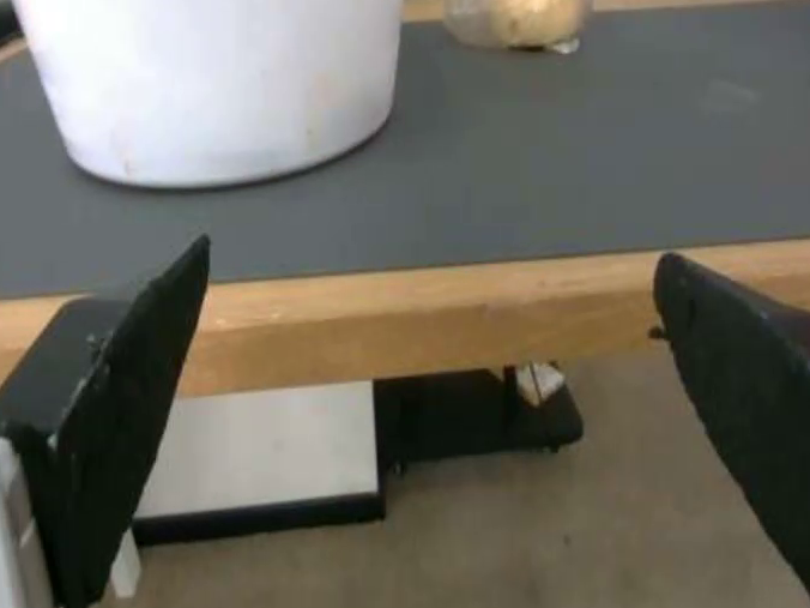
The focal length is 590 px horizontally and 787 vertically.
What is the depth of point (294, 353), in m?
0.22
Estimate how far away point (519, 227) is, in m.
0.25
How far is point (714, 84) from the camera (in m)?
0.39
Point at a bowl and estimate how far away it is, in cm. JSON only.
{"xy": [207, 44], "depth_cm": 25.1}
